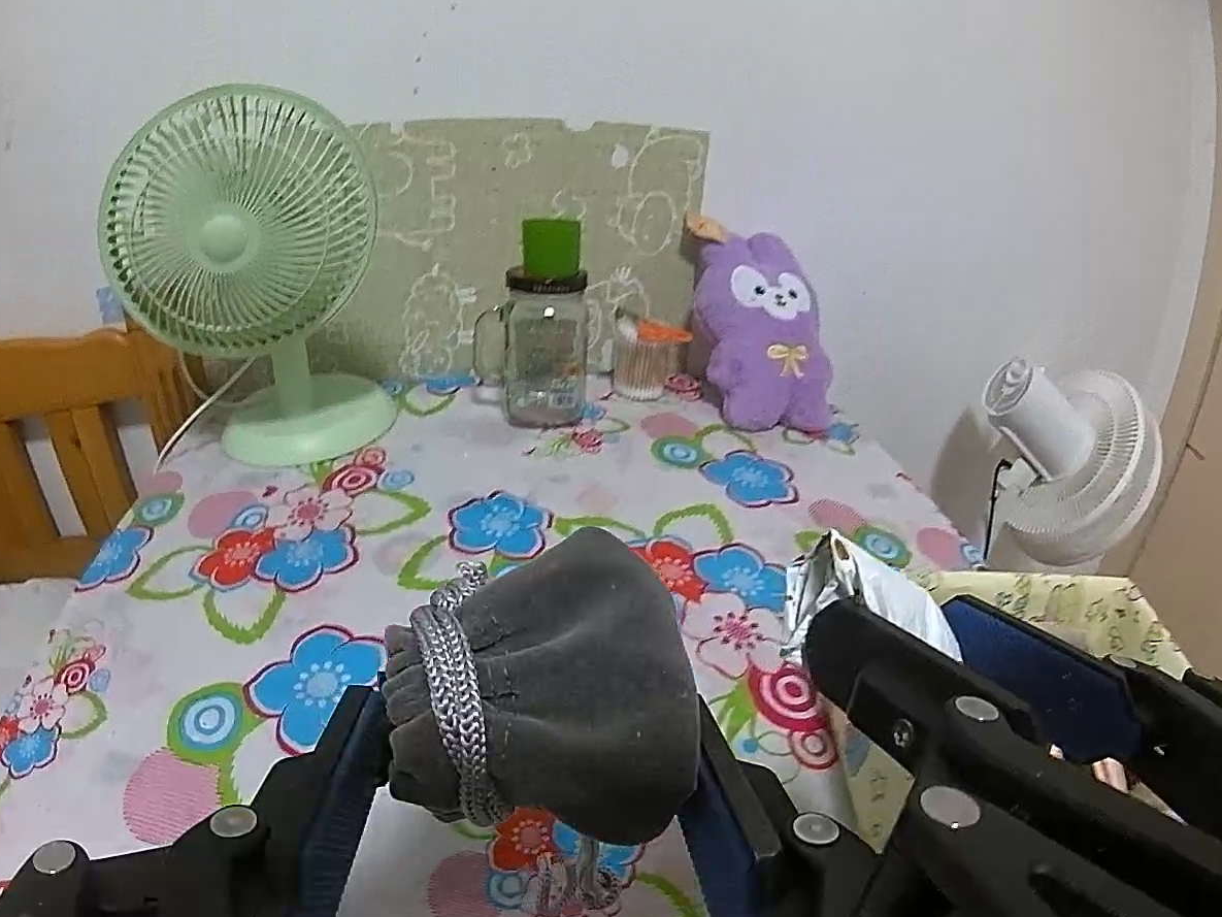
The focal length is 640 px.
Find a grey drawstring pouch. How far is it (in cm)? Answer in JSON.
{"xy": [555, 694], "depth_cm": 9.9}
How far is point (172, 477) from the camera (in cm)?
52.3
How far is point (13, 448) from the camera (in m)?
0.65
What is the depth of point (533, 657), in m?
0.10
